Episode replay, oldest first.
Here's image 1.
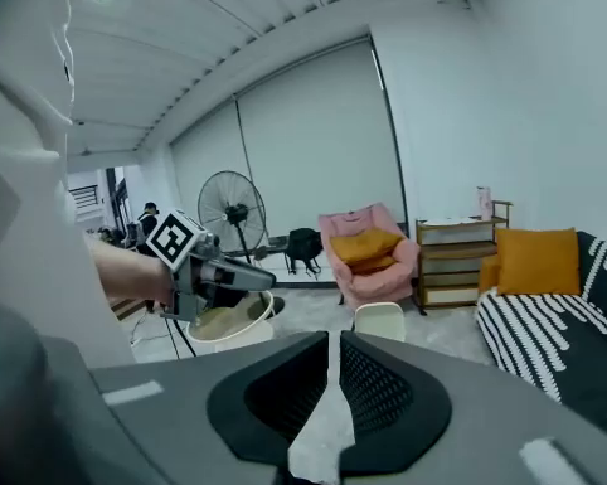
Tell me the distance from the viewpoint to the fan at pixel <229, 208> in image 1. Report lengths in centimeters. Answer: About 169 centimetres
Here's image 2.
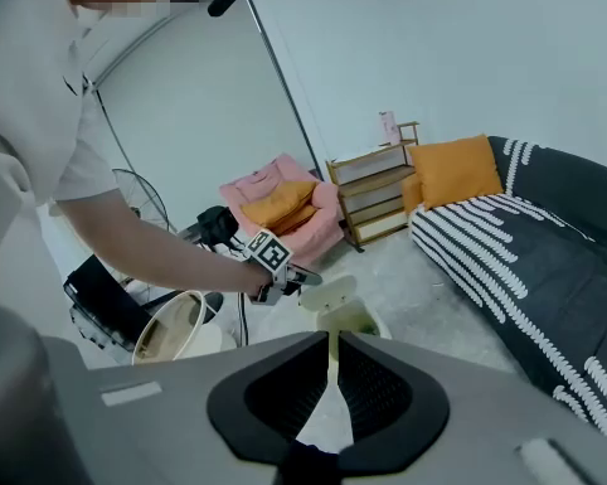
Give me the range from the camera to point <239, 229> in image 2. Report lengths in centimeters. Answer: About 187 centimetres
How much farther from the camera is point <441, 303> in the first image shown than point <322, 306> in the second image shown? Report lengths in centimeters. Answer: 52 centimetres
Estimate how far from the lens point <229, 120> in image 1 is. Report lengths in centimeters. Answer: About 222 centimetres
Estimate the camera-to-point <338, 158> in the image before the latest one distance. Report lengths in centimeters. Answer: About 179 centimetres
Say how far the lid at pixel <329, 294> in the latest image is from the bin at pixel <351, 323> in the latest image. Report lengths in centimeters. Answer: About 17 centimetres
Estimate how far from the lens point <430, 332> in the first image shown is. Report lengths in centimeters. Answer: About 104 centimetres
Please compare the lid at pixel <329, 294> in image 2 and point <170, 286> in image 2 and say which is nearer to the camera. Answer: Point <170, 286> in image 2
